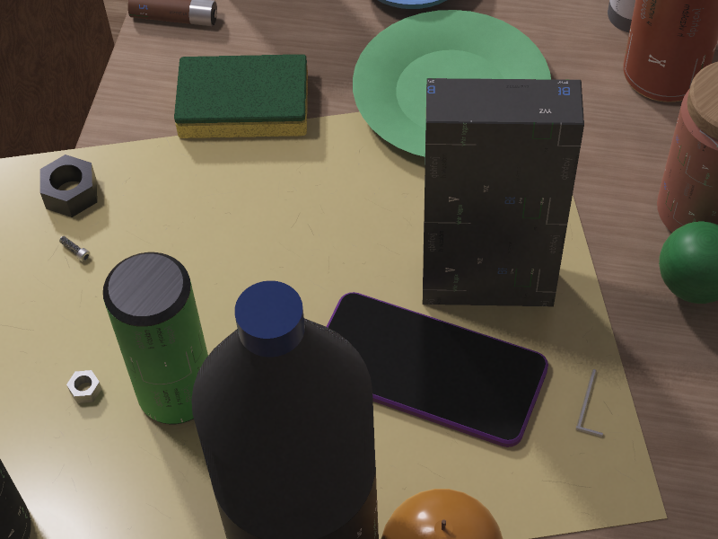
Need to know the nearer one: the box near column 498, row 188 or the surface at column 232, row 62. The box near column 498, row 188.
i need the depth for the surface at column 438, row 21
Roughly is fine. 110 cm.
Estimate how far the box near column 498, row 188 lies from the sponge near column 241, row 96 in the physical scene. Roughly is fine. 28 cm.
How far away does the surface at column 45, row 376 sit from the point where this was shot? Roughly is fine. 94 cm.
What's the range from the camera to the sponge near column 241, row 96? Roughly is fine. 105 cm.
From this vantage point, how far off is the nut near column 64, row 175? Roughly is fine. 103 cm.
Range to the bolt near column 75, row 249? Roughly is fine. 99 cm.
